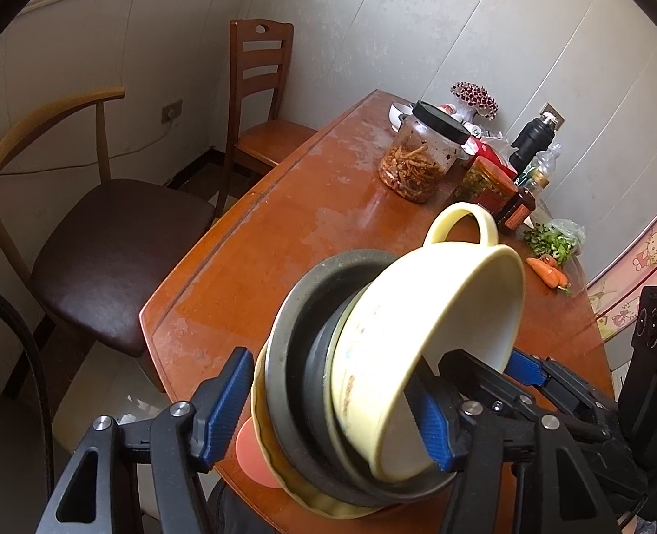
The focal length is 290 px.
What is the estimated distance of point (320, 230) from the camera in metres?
0.301

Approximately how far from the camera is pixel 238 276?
0.753 ft

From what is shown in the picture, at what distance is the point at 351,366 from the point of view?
0.091 metres

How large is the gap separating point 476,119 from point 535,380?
1.186 meters

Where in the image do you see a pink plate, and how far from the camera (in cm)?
[250, 452], 12.7 cm

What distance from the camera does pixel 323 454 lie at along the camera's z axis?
9.8cm

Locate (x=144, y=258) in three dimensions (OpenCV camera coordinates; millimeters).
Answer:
(-400, -21, 527)

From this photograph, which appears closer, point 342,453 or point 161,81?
point 342,453

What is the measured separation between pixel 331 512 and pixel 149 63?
1.093m

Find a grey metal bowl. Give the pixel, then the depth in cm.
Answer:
(294,357), 12.0 cm

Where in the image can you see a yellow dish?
(285,464)

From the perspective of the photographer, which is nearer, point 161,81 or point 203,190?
point 161,81

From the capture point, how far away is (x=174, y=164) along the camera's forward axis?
1103 millimetres

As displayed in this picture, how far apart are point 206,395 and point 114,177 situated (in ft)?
3.419

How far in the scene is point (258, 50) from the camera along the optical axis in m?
0.789

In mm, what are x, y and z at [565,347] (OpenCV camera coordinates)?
(418, 137, 357)

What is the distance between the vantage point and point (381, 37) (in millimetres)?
849

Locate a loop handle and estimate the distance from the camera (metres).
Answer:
(489, 225), 0.101 metres

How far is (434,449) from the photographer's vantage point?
68mm

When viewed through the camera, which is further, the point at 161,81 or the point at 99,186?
the point at 161,81

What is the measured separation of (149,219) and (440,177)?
2.083 ft
